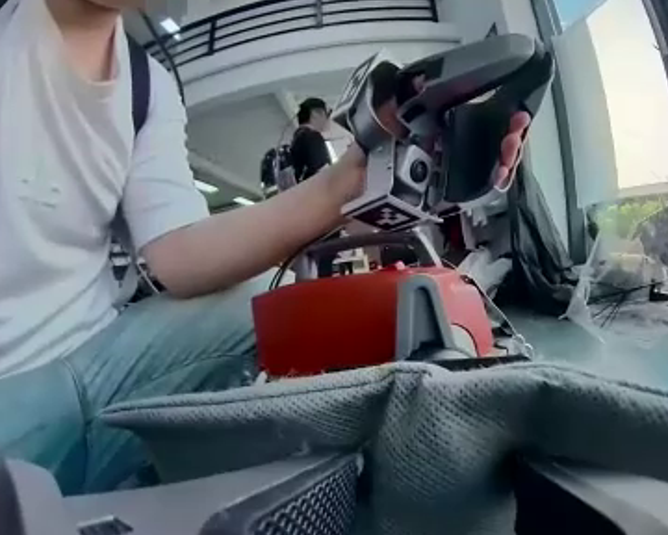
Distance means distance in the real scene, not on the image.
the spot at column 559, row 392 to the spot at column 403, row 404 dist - 5.1 cm
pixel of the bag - column 451, row 426
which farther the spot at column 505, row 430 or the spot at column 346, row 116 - The spot at column 346, row 116
